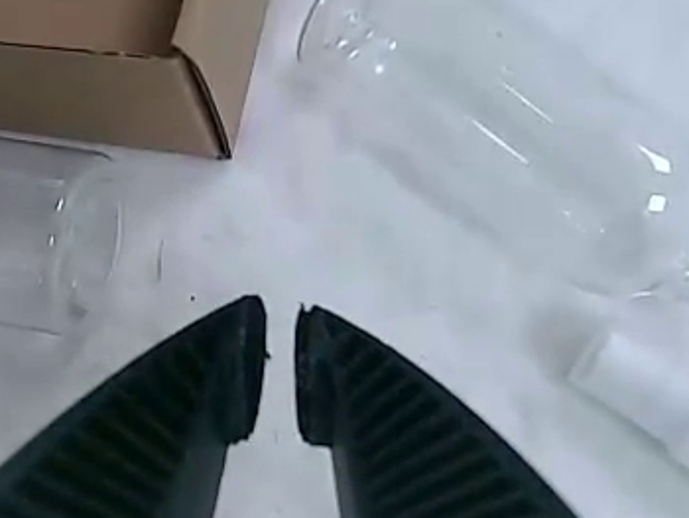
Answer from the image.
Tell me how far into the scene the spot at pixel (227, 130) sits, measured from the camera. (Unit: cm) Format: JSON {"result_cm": 21.3}
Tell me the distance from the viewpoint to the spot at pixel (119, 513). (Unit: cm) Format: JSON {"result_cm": 9.3}
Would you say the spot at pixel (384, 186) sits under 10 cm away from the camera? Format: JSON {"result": false}
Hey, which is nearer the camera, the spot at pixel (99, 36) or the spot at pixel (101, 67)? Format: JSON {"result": "spot at pixel (101, 67)"}
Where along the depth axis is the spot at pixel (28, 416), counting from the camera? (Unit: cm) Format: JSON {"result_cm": 20.8}
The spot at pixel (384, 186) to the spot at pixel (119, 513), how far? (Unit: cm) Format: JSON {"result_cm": 13.7}
